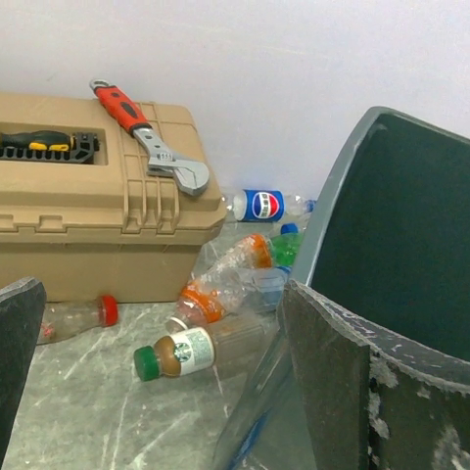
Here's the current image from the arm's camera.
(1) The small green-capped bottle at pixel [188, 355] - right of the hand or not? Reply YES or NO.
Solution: YES.
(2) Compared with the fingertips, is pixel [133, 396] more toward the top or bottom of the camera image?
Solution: Bottom.
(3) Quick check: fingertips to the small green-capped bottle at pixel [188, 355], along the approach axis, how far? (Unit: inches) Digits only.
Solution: 5.1
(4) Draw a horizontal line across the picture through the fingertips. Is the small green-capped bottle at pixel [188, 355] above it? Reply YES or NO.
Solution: NO.
